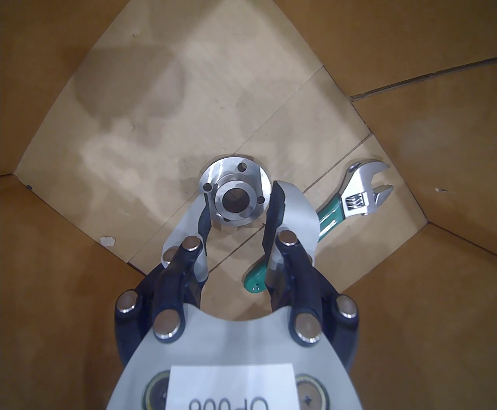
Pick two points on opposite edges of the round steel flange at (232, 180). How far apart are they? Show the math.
Actual span ≈ 5.4 cm
Edge pixels: (222, 158), (251, 222)
Span in pixels = √((251 - 222)² + (222 - 158)²) = 70 px
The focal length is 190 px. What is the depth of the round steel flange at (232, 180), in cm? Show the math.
Depth = focal length × actual span / span in pixels = 190 × 5.4 / 70 = 14.7 cm
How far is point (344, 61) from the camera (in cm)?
10.6
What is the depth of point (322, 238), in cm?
16.5
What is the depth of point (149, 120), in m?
0.13
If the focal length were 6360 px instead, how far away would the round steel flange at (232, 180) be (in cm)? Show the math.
Depth = focal length × actual span / span in pixels = 6360 × 5.4 / 70 = 490.6 cm
